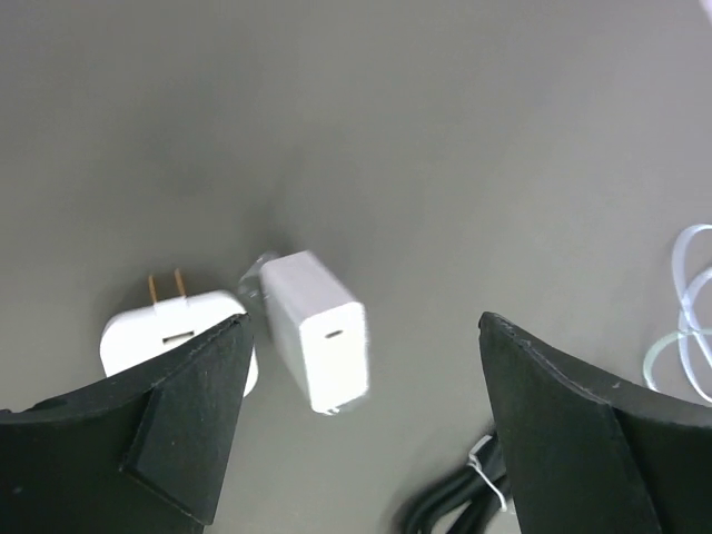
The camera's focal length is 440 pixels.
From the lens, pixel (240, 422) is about 23.8 cm away.
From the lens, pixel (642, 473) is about 6.1 cm away.
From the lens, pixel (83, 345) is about 20.4 cm away.
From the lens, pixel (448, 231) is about 29.1 cm away.
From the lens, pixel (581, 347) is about 35.4 cm away.
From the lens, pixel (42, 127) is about 19.3 cm away.
